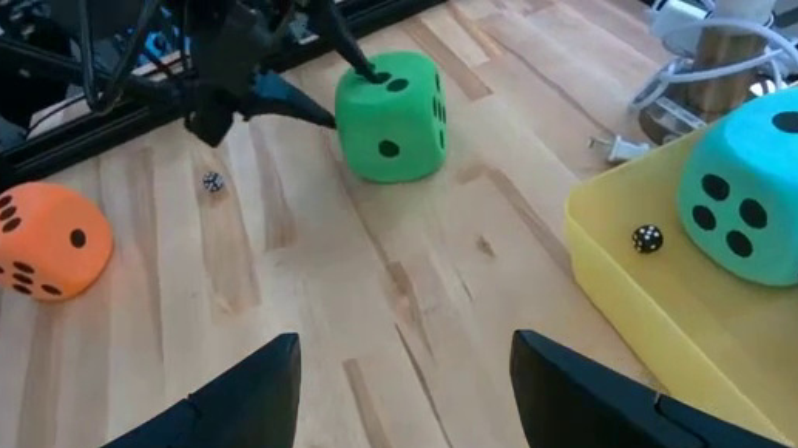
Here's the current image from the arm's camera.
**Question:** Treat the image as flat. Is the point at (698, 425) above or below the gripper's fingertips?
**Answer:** Below.

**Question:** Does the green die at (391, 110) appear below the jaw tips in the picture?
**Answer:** No.

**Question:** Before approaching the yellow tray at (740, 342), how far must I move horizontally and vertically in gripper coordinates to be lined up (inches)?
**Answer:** Right 8.0 in; down 3.1 in.

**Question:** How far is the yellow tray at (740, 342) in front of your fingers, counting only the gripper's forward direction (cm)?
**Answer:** Roughly 16.0 cm.

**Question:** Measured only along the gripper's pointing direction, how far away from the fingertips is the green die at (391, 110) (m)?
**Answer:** Roughly 0.303 m.

